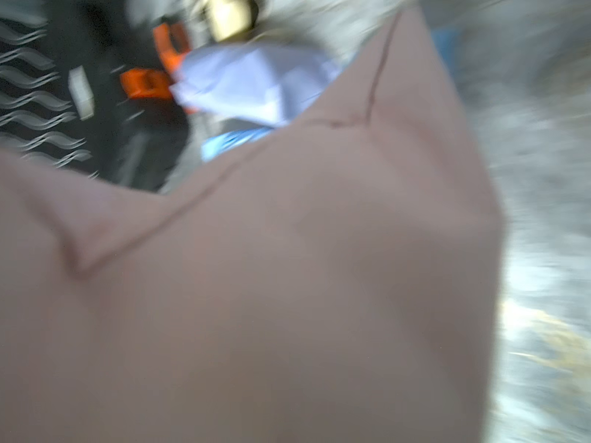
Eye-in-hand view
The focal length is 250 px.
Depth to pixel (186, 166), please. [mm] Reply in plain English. Pixel (186, 166) sits 411mm from the camera.
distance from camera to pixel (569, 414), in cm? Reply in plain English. The camera sees pixel (569, 414) at a depth of 16.8cm.
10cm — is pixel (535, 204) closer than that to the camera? Nope
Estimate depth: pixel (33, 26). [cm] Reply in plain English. In this image, the depth of pixel (33, 26) is roughly 54.9cm.
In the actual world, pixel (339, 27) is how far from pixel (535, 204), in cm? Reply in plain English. Going straight from pixel (339, 27) to pixel (535, 204) covers 18.7cm.
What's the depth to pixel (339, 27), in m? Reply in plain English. The camera is separated from pixel (339, 27) by 0.201m.
